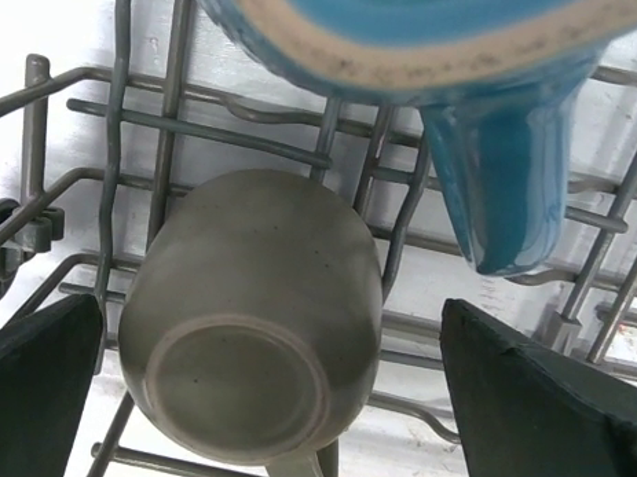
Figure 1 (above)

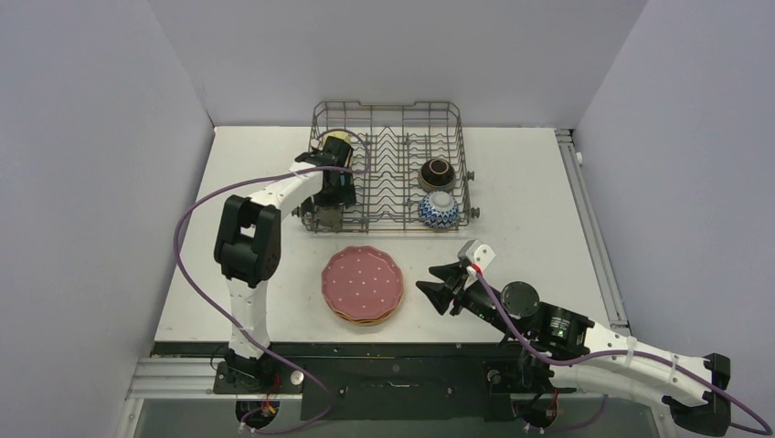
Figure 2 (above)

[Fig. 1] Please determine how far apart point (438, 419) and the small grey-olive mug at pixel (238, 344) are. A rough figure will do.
0.11 m
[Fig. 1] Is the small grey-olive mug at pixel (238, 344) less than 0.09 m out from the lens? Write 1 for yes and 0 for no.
0
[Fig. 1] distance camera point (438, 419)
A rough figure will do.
0.21 m
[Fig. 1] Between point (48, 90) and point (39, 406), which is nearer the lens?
Point (39, 406)
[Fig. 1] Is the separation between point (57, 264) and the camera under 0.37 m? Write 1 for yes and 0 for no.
1
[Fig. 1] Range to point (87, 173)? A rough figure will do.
0.17 m
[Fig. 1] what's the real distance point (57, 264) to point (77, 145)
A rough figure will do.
0.04 m
